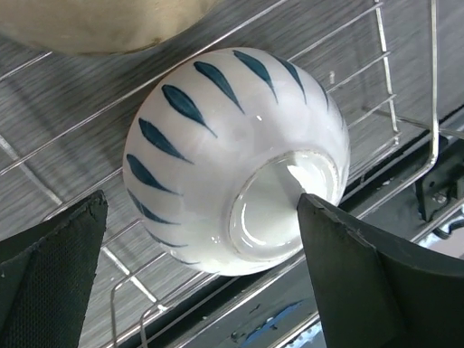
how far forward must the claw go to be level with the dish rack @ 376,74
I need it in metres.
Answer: 0.115 m
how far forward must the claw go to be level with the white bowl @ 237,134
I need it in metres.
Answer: 0.005 m
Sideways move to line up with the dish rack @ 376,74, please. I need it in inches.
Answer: Right: 4.6 in
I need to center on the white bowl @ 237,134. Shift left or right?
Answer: Right
